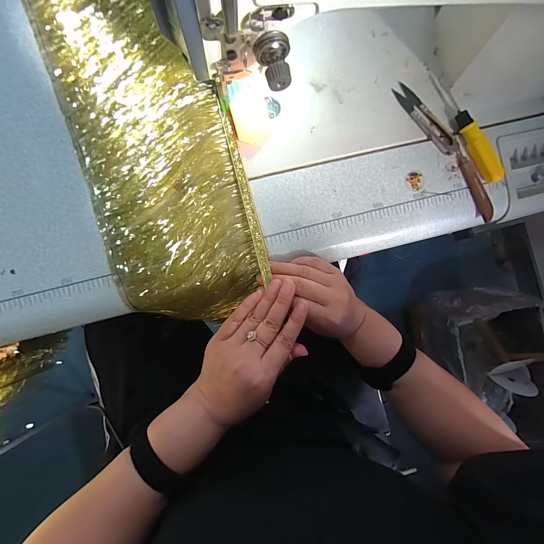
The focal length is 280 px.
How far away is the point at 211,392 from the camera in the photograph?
10.78 inches

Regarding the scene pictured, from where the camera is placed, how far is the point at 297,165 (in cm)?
31.6

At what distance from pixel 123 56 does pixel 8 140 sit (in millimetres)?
151

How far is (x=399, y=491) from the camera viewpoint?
13.45 inches

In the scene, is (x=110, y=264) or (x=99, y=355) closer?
(x=110, y=264)

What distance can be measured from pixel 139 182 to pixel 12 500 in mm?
1780

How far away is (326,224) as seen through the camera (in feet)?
1.049

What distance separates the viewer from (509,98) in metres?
0.324

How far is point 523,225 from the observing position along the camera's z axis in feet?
3.434

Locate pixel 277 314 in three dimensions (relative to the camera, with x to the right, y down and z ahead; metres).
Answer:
(0.005, 0.042, 0.273)

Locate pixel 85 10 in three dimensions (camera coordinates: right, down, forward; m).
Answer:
(-0.202, -0.283, 0.300)

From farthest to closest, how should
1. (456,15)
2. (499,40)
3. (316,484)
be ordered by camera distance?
(316,484) → (456,15) → (499,40)

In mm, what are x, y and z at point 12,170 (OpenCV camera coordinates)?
(-273, -106, 291)

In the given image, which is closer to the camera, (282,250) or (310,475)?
(282,250)

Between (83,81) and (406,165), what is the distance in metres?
0.371

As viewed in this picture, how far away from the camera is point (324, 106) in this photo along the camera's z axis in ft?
1.051

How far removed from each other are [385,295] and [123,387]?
919 mm

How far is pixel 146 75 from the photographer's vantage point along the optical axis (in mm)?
302

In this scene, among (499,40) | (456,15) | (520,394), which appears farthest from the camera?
(520,394)

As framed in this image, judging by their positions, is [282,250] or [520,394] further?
[520,394]

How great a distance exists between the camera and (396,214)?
326 mm

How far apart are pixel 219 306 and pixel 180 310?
4.9cm

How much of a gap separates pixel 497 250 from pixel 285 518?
126.1 centimetres
